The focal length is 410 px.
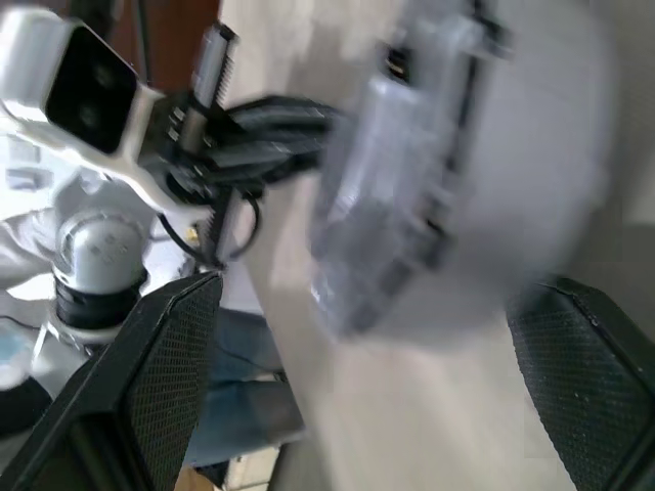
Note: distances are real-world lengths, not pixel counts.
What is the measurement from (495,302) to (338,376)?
122 millimetres

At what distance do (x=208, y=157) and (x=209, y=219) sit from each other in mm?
37

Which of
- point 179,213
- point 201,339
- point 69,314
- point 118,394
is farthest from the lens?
point 69,314

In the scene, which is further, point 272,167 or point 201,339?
point 272,167

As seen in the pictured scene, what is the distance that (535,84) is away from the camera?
0.07 meters

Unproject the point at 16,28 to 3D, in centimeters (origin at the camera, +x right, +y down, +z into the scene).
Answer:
(-10.9, -7.7, 14.2)

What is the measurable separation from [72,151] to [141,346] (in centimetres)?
13.5

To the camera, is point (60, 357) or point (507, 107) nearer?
point (507, 107)

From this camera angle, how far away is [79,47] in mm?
150

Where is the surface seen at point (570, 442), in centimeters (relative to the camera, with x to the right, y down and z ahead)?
(4.4, 3.5, 7.0)

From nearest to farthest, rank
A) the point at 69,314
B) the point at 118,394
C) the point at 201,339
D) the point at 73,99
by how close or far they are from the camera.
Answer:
1. the point at 118,394
2. the point at 201,339
3. the point at 73,99
4. the point at 69,314

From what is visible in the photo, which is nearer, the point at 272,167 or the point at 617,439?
the point at 617,439

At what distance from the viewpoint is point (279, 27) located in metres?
0.29

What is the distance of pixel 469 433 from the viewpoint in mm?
110

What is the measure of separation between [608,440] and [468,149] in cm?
5.1

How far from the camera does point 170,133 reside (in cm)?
17.5

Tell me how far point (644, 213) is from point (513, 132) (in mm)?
37

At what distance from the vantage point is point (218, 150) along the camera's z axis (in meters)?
0.17

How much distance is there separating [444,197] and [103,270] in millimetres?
255

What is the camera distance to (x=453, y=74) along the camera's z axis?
0.219 feet

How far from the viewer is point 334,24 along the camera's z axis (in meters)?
0.22

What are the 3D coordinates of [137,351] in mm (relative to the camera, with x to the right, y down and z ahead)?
(-30, 17, 64)

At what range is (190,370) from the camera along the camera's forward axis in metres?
0.08
